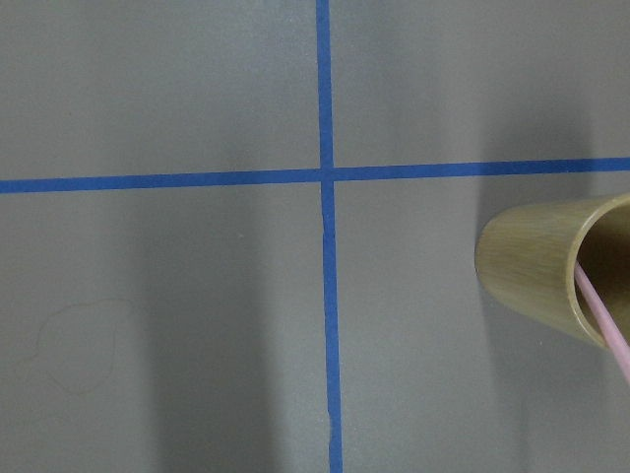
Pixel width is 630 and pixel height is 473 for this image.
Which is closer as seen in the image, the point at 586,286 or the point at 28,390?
the point at 586,286

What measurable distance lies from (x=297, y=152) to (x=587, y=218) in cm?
19.9

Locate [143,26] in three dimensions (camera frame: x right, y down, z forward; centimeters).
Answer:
(-13.1, -15.9, 34.5)

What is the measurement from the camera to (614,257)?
29.5 cm

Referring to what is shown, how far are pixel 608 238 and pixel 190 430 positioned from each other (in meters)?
0.33

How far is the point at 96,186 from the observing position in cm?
34.8

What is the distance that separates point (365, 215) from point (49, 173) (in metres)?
0.24

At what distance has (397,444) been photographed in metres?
0.35

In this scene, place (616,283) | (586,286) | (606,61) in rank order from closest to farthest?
1. (586,286)
2. (616,283)
3. (606,61)

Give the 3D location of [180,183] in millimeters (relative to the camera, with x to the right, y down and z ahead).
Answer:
(-103, -39, 347)

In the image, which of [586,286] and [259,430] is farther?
[259,430]

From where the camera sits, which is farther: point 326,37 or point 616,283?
point 326,37

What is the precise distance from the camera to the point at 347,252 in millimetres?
345

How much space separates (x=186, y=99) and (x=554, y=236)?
0.27 meters

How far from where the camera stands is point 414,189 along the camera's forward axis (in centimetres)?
34.3

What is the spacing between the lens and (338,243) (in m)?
0.34

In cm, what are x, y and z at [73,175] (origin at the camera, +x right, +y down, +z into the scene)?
(-18.6, -4.5, 34.8)

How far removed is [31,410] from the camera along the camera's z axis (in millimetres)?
353

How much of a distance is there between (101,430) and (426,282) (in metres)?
0.28

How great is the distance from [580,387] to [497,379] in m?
0.06

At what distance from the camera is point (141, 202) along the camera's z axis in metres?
0.35

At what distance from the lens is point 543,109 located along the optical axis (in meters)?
0.34

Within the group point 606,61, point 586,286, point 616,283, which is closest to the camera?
point 586,286
